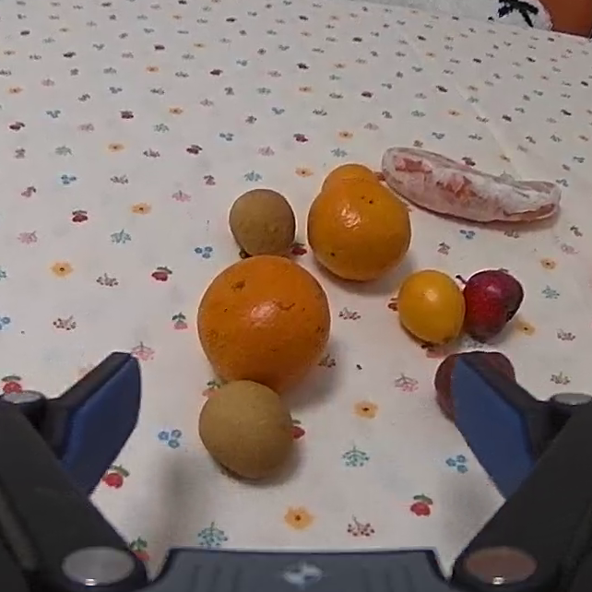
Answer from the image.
**What would you say the width of the brown fruit near (242, 420) is?
A. 0.054 m
B. 0.015 m
C. 0.028 m**
C. 0.028 m

**What would you say the width of the small yellow fruit near (432, 308) is?
A. 0.024 m
B. 0.043 m**
A. 0.024 m

**which of the small yellow fruit near (432, 308) and the brown fruit near (242, 420) does the camera see from farther away
A. the small yellow fruit
B. the brown fruit**
A. the small yellow fruit

